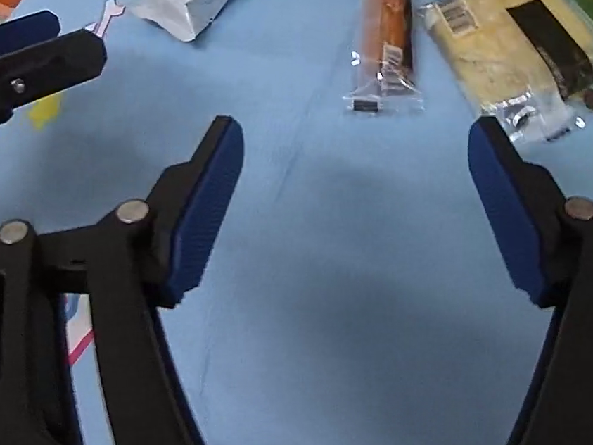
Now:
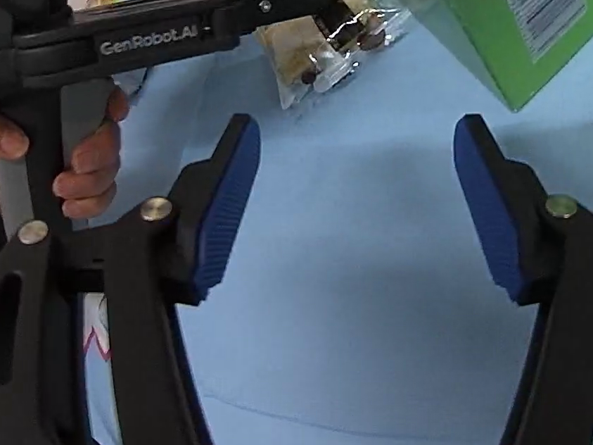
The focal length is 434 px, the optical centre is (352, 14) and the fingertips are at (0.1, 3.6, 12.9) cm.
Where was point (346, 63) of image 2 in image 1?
[567, 117]
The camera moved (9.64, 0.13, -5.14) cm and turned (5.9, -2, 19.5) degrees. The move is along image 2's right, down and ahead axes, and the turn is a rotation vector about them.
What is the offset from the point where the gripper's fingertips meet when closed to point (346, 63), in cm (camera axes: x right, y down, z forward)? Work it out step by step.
Same point in image 1: (567, 117)
Lens distortion: too large to triangulate
Estimated depth ~ 18.7 cm
Right of the camera = (x - centre x) * depth / focal length = (346 - 352) * 18.7 / 434 = -0.3 cm
Down from the camera = (y - centre y) * depth / focal length = (63 - 14) * 18.7 / 434 = 2.1 cm
Offset = (right, down, depth) - fingertips = (-0.3, 2.1, 18.7) - (0.1, 3.6, 12.9) = (-0.4, -1.5, 5.8) cm
Is that point where the fingertips would close? no
